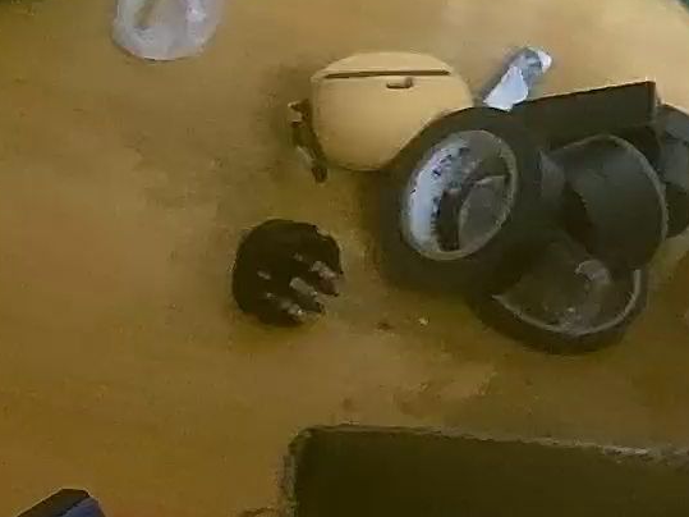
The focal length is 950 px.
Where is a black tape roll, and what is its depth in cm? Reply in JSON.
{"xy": [473, 197], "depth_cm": 36.0}
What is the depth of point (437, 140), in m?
0.367
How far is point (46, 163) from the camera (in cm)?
36.2
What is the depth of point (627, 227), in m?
0.353
